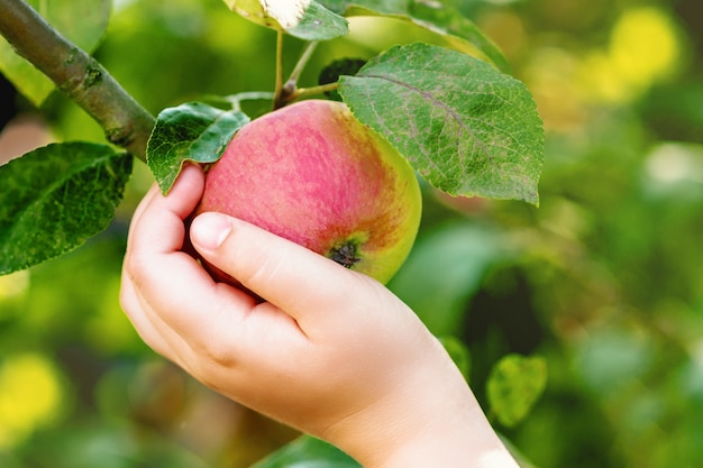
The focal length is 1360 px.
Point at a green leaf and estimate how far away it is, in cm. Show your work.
Location: (452, 120)
Edge pixels: (362, 69), (539, 170)
Size in pixels = sqrt((539 - 362)**2 + (170 - 69)**2) = 204 px
Physical size ~ 5.8 cm
Depth = focal length * physical size / size in pixels = 1360 * 5.8 / 204 = 38.7 cm
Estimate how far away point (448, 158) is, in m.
0.380
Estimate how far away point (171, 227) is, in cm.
40.6
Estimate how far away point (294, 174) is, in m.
0.397
